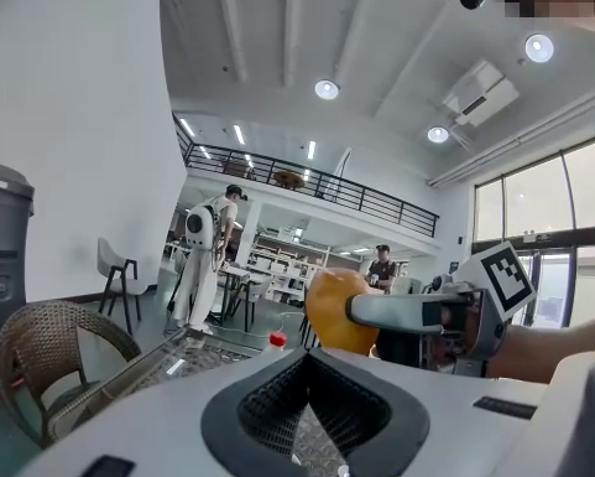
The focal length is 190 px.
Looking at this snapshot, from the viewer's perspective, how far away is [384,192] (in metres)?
4.93

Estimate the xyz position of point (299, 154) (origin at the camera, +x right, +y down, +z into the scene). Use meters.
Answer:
(0.084, -3.344, 7.181)

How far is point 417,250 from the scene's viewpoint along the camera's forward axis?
4.75m

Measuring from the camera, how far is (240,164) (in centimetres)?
489.0

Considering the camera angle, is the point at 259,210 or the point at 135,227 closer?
the point at 135,227

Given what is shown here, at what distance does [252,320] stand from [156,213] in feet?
6.87

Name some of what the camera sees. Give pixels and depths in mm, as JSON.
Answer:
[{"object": "food", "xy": [334, 312], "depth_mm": 181}]

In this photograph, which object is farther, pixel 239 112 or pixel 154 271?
pixel 239 112

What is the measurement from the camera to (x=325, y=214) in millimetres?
4592

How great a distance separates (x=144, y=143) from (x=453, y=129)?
19.722 feet

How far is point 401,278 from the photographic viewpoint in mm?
5201

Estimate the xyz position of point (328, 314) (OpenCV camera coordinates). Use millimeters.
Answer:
(32, 79, 184)

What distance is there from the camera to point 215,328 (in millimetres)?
1986

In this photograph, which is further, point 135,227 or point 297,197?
point 297,197

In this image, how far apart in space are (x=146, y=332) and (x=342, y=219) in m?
4.33

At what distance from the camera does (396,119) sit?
4.60 metres

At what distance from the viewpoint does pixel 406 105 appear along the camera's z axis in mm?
4066

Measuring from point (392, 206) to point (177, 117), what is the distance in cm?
785.8
